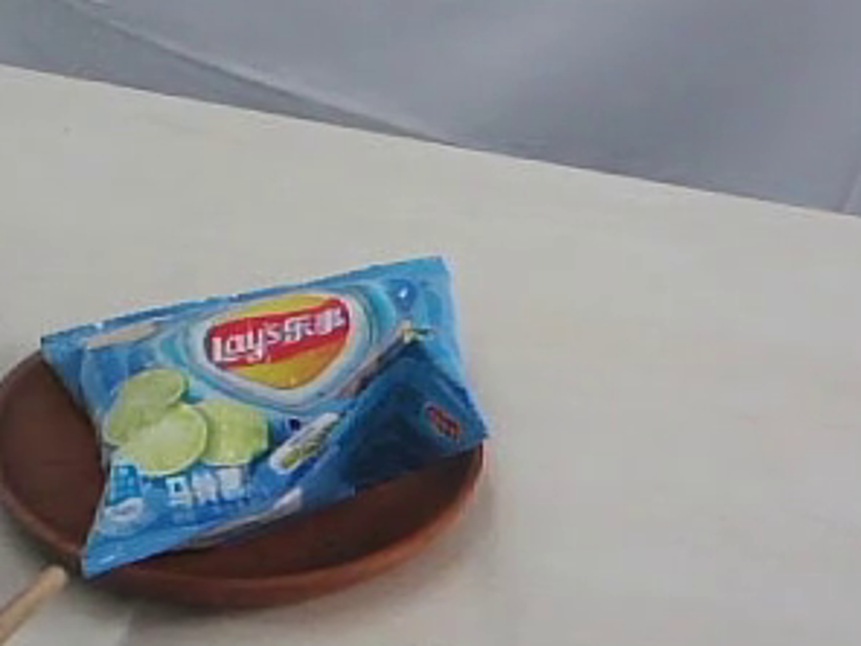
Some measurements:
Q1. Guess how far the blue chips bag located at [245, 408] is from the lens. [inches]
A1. 15.4in

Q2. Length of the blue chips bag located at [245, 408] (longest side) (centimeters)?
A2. 10.4cm

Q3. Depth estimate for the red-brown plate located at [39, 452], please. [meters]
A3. 0.427m

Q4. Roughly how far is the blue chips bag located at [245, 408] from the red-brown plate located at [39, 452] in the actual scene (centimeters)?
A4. 7.7cm

